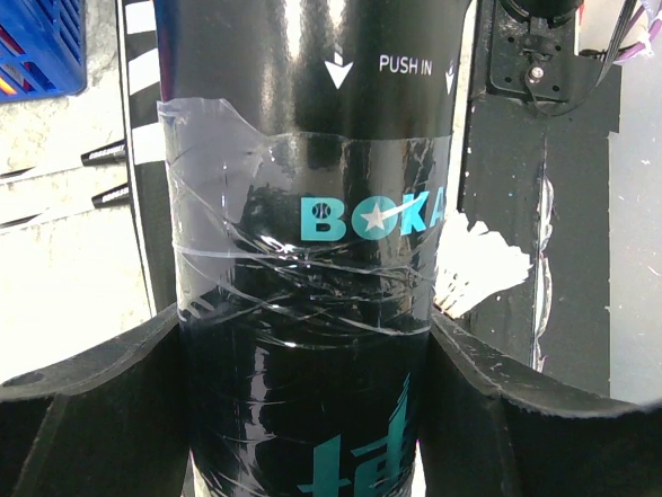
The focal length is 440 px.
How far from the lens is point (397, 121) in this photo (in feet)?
0.243

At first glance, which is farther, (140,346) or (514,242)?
(514,242)

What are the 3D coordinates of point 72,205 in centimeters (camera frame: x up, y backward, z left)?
(3.2, -32.6, 19.3)

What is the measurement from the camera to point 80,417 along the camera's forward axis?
2.59 inches

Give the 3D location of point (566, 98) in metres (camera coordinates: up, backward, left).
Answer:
(0.122, -0.359, -0.192)

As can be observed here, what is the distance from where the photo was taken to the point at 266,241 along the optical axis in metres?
0.077

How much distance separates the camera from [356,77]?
0.069 meters

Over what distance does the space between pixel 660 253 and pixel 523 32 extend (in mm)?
210

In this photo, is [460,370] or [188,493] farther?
[188,493]

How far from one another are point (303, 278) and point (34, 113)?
1.212 ft

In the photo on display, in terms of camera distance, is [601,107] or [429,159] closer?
[429,159]

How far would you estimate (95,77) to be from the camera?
14.01 inches

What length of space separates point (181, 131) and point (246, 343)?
41 mm

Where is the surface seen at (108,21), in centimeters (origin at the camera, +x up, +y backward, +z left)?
(19.2, -37.0, 18.8)

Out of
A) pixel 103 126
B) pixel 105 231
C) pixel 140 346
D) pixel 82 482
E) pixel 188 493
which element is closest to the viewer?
pixel 82 482

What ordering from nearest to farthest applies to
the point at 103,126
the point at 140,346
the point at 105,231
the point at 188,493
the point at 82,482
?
1. the point at 82,482
2. the point at 140,346
3. the point at 188,493
4. the point at 105,231
5. the point at 103,126

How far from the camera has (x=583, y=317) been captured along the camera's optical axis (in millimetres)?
317

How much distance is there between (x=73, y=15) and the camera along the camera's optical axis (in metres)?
0.339

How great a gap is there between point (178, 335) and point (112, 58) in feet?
1.121

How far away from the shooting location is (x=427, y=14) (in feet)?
0.235

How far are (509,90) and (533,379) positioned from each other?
13.18 inches

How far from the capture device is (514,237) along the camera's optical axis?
1.093 ft

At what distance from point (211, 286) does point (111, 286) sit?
26.5 cm
